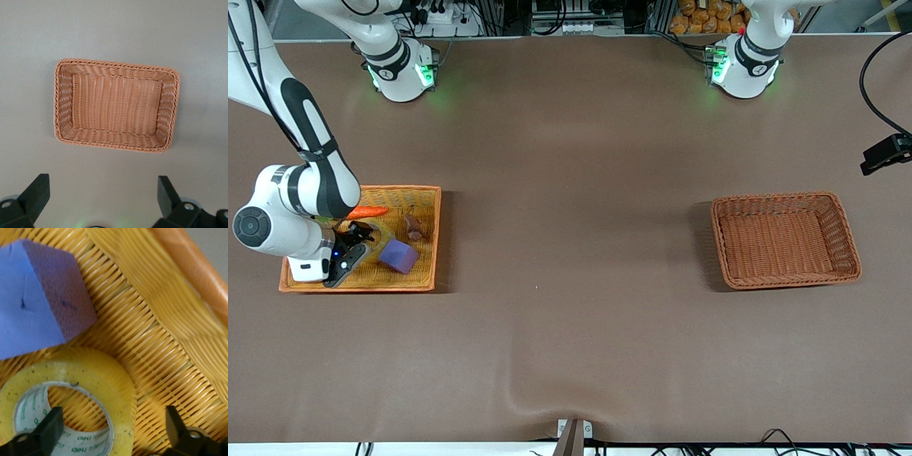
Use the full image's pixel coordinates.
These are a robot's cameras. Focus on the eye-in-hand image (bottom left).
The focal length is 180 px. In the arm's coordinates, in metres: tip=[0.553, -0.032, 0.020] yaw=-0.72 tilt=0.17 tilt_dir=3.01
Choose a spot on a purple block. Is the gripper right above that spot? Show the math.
Purple block: at (26, 303)
Going straight down, the gripper lands at: (114, 409)
Error right in the picture ≈ -0.039 m
Error up in the picture ≈ 0.093 m
Picture right, in the arm's axes = (cos(yaw), sin(yaw)) = (cos(-0.72), sin(-0.72)) = (0.752, -0.659)
Picture up, in the arm's axes = (-sin(yaw), cos(yaw)) = (0.659, 0.752)
Move = error right · picture right + error up · picture up = -0.039 · (0.752, -0.659) + 0.093 · (0.659, 0.752) = (0.032, 0.096) m
Target = tip + move = (0.553, -0.032) + (0.032, 0.096) = (0.585, 0.064) m
Distance to move = √(0.032² + 0.096²) = 0.101 m
Lined up (within 0.02 m)? 0.101 ≥ 0.02, so no
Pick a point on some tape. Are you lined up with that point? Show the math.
Tape: at (71, 384)
Going straight down, the gripper lands at: (114, 409)
Error right in the picture ≈ -0.025 m
Error up in the picture ≈ 0.036 m
Picture right, in the arm's axes = (cos(yaw), sin(yaw)) = (cos(-0.72), sin(-0.72)) = (0.752, -0.659)
Picture up, in the arm's axes = (-sin(yaw), cos(yaw)) = (0.659, 0.752)
Move = error right · picture right + error up · picture up = -0.025 · (0.752, -0.659) + 0.036 · (0.659, 0.752) = (0.005, 0.044) m
Target = tip + move = (0.553, -0.032) + (0.005, 0.044) = (0.558, 0.012) m
Distance to move = √(0.005² + 0.044²) = 0.044 m
Lined up (within 0.02 m)? 0.044 ≥ 0.02, so no
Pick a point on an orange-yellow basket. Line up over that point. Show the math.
Orange-yellow basket: at (213, 289)
Going straight down, the gripper lands at: (114, 409)
Error right in the picture ≈ 0.060 m
Error up in the picture ≈ 0.099 m
Picture right, in the arm's axes = (cos(yaw), sin(yaw)) = (cos(-0.72), sin(-0.72)) = (0.752, -0.659)
Picture up, in the arm's axes = (-sin(yaw), cos(yaw)) = (0.659, 0.752)
Move = error right · picture right + error up · picture up = 0.060 · (0.752, -0.659) + 0.099 · (0.659, 0.752) = (0.110, 0.035) m
Target = tip + move = (0.553, -0.032) + (0.110, 0.035) = (0.663, 0.003) m
Distance to move = √(0.110² + 0.035²) = 0.115 m
Lined up before moving (within 0.02 m)? 0.115 ≥ 0.02, so no
